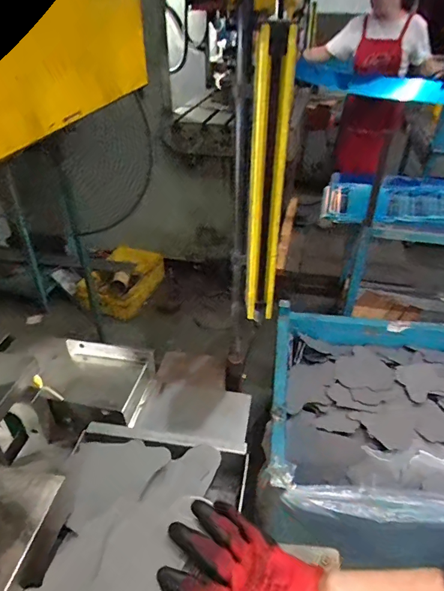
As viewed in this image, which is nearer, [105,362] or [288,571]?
[288,571]

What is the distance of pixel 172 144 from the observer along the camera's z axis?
246.7 cm

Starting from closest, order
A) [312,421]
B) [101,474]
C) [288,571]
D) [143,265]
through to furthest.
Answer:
1. [288,571]
2. [101,474]
3. [312,421]
4. [143,265]

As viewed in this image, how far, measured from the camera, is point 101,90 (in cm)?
33.3

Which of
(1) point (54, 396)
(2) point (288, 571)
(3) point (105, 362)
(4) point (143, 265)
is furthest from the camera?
(4) point (143, 265)

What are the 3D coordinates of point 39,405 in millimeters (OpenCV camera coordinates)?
(-275, 166, 610)

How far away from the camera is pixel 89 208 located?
5.610 feet

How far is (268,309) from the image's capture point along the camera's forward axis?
82.2 centimetres

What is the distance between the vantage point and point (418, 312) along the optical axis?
88.33 inches

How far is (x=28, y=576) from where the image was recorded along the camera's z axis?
0.42m

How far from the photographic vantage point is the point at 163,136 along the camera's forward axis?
2.45 m

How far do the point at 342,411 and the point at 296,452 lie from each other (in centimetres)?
19.0

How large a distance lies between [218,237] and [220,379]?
1.96m

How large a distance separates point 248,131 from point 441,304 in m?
2.18

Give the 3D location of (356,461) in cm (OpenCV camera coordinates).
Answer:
(37.7, 46.4, 112.9)

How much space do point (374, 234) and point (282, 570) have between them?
1573 mm

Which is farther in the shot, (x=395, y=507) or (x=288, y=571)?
(x=395, y=507)

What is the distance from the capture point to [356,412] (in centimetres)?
122.0

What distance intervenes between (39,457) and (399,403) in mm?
1043

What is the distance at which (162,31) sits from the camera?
2.14 meters

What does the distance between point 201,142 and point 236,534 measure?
2243 mm

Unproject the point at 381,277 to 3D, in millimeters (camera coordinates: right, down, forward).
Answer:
(996, -111, 2524)

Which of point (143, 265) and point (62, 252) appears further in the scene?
point (143, 265)
